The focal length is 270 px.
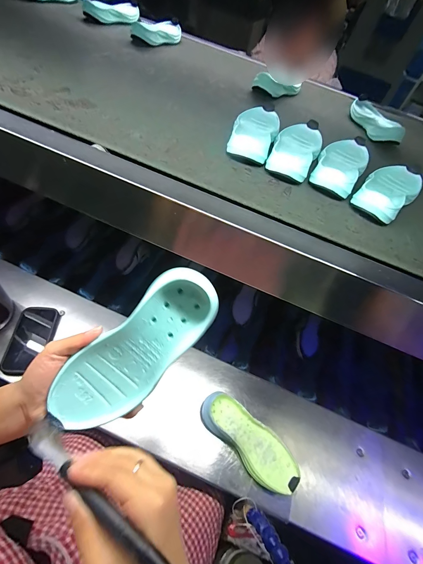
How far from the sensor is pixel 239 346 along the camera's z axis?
0.798m

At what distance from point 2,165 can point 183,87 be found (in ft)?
1.317

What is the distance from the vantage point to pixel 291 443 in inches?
23.38

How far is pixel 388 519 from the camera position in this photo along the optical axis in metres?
0.571

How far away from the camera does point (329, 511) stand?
1.770 feet

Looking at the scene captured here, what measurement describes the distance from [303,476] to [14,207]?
111.7 cm

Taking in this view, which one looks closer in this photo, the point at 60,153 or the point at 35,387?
the point at 35,387

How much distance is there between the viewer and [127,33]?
2.390 feet

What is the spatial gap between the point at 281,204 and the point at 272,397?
46.9 cm

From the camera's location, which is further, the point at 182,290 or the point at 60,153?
the point at 60,153

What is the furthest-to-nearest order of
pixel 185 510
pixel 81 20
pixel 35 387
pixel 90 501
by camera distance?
pixel 81 20, pixel 185 510, pixel 35 387, pixel 90 501

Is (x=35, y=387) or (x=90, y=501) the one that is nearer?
(x=90, y=501)

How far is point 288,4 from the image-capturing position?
1065 mm

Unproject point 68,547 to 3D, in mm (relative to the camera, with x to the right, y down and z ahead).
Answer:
(-202, 375, 376)

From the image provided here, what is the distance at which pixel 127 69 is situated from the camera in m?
0.598

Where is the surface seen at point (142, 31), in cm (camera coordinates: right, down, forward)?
(-17.8, -64.5, 68.5)

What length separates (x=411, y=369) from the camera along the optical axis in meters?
0.892

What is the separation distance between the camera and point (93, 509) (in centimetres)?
19.4

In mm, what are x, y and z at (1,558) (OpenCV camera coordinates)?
(-205, 270, 260)

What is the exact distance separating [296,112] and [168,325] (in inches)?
26.19

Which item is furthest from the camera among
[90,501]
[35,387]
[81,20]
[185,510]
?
[81,20]

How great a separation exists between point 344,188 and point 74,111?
1.472 feet
